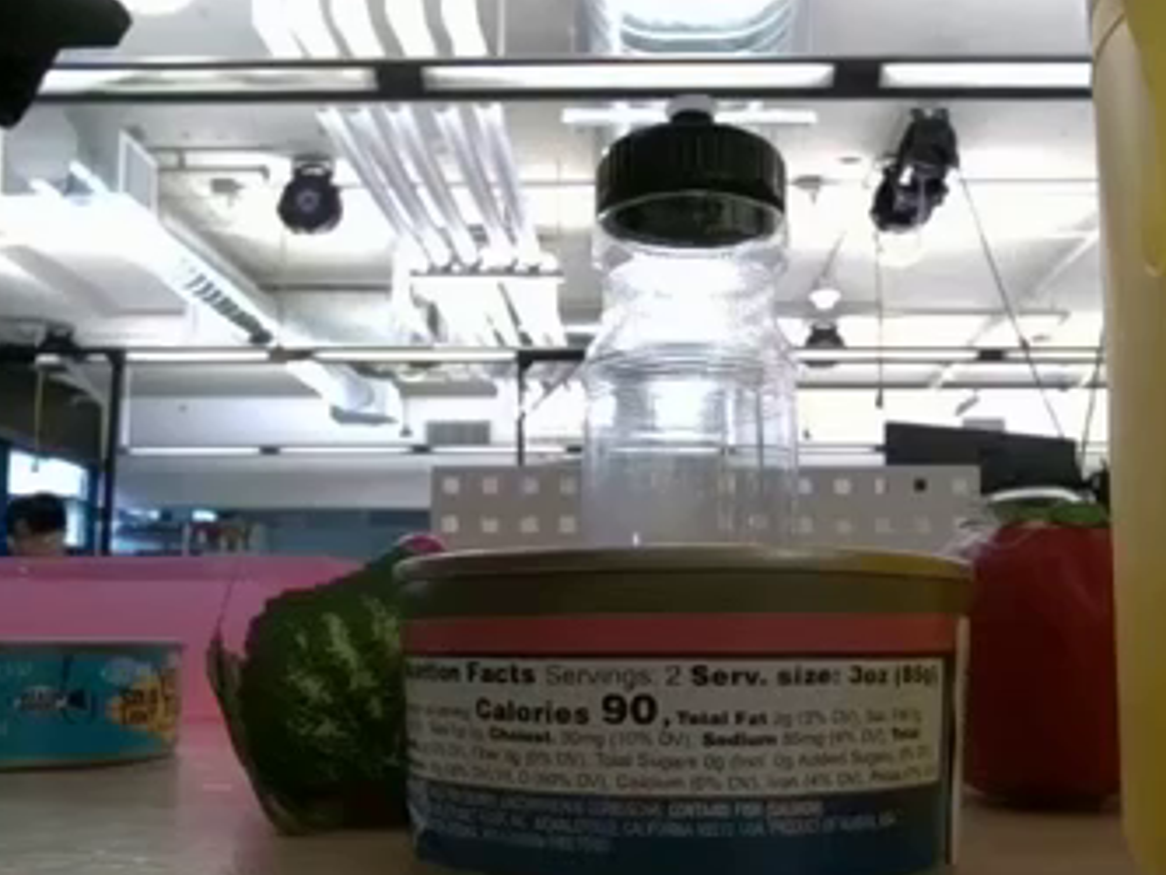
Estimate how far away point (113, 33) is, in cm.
33.7
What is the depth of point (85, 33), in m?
0.33
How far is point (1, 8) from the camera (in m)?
0.33
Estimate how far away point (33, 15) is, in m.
0.33
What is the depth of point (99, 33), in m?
0.33
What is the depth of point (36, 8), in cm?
32.7
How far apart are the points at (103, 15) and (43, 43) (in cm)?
2.5
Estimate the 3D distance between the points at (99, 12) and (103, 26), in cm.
0.4
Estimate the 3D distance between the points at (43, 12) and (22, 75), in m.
0.12
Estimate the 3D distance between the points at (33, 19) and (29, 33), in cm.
1.3
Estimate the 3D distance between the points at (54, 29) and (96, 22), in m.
0.01
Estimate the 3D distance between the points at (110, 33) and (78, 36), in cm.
1.0
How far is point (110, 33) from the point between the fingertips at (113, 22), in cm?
0.5
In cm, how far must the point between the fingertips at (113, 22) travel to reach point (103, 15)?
0.5
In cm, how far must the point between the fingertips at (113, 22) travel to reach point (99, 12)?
0.6
